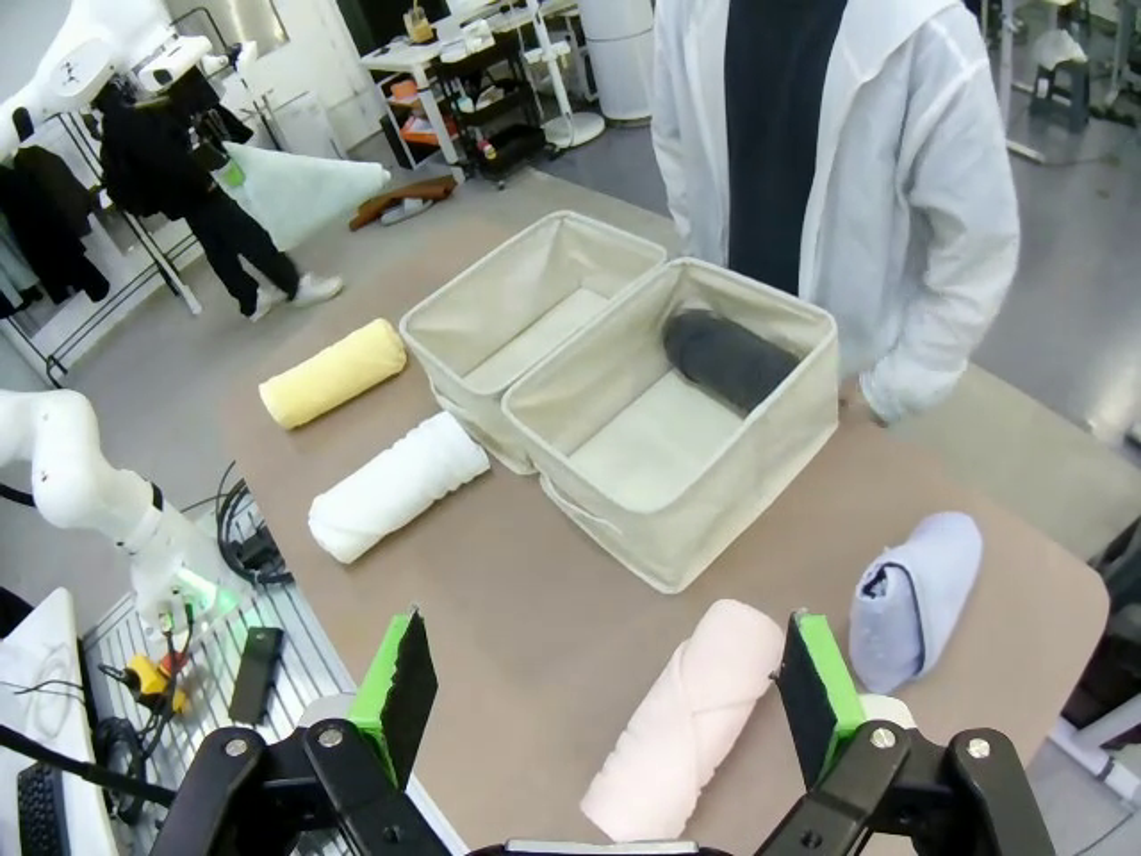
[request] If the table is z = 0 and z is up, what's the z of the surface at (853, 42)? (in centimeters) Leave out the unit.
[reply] 38.2
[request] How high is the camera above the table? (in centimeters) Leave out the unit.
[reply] 57.5
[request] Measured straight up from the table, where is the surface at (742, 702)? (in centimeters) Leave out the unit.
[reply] 5.7
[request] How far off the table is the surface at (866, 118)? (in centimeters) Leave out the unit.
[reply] 30.9
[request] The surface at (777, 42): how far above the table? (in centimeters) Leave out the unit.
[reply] 36.1
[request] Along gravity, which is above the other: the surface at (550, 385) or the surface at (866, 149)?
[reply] surface at (866, 149)
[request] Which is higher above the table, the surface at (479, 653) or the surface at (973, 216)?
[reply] surface at (973, 216)
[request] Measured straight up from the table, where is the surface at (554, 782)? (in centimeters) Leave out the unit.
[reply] 0.0
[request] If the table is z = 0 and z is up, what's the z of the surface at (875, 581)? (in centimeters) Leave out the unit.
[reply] 17.8
